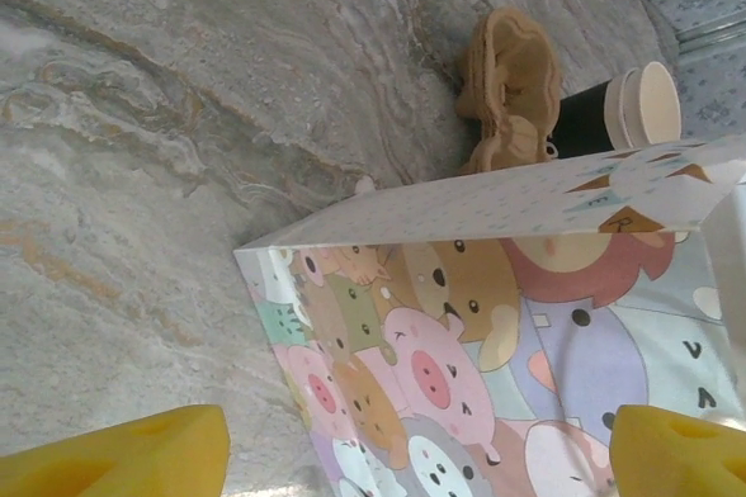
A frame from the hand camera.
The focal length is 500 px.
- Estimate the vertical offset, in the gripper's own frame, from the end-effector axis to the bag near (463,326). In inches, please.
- Move the gripper 1.5 in down.
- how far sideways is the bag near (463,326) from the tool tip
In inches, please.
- Maybe 0.7 in right.
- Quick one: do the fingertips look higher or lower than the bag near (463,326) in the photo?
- The fingertips are lower in the photo.
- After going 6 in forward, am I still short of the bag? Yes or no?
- No.
